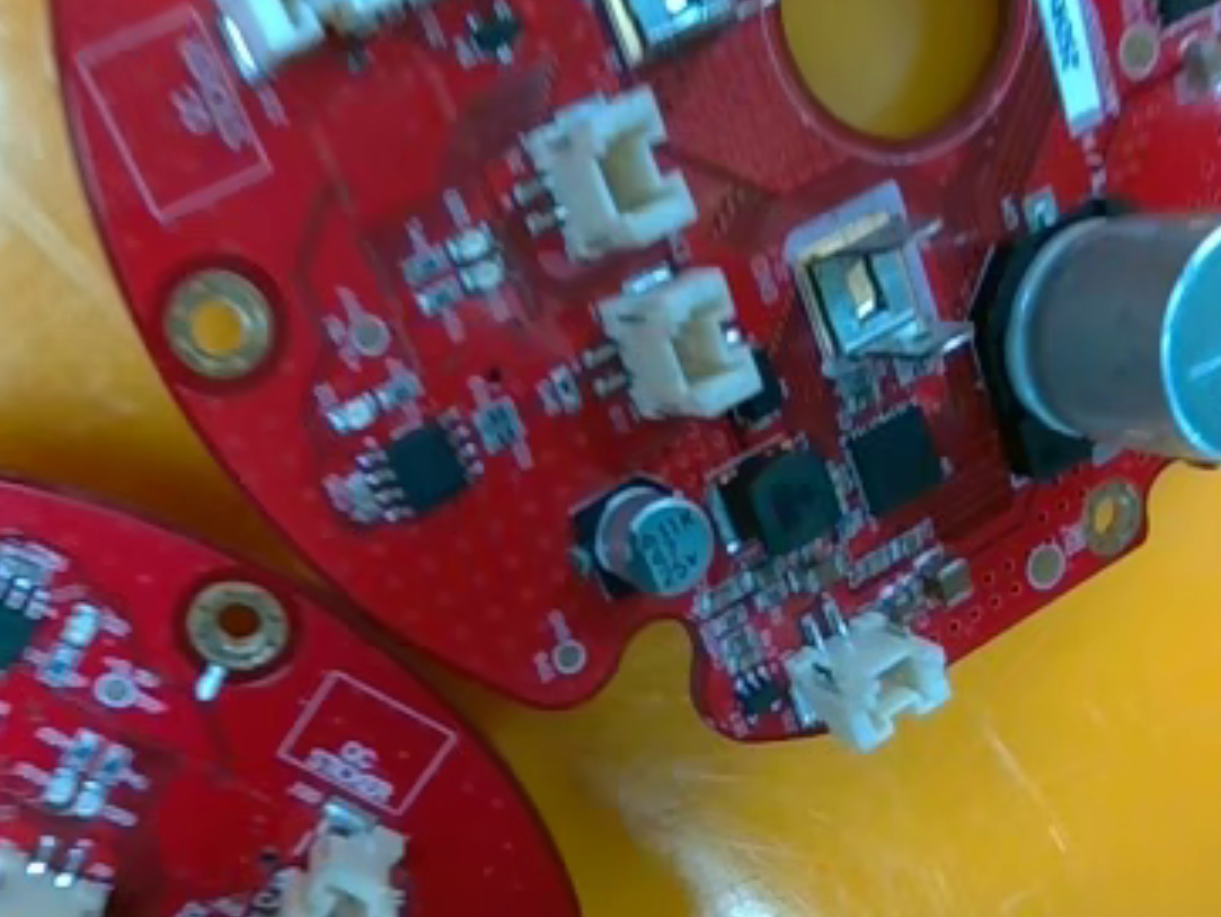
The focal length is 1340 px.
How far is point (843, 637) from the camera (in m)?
0.095
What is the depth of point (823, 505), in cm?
9.0
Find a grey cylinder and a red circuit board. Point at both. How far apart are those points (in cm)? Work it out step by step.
Grey cylinder: at (1219, 343), depth ≈ 8.1 cm
Red circuit board: at (89, 708), depth ≈ 8.6 cm
Offset in the image plane ≈ 7.4 cm
Depth offset = 8.6 − 8.1 = 0.5 cm
Straight-line distance = √(offset in the image plane² + depth offset²) = √(7.4² + 0.5²) = 7.4 cm
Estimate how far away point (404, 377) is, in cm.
8.2
